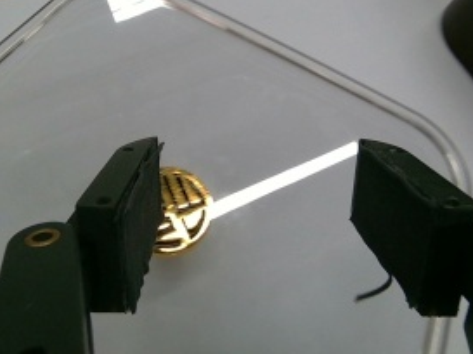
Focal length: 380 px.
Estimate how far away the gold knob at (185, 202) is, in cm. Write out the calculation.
Actual size ~ 3.5 cm
Edge pixels: (181, 249), (188, 171)
Size in the image = sqrt((188 - 181)**2 + (249 - 171)**2) = 78 px
Distance from the camera = focal length * actual size / size in the image = 380 * 3.5 / 78 = 17.1 cm
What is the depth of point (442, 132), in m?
0.218
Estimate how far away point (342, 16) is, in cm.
25.6
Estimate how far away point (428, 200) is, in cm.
7.0
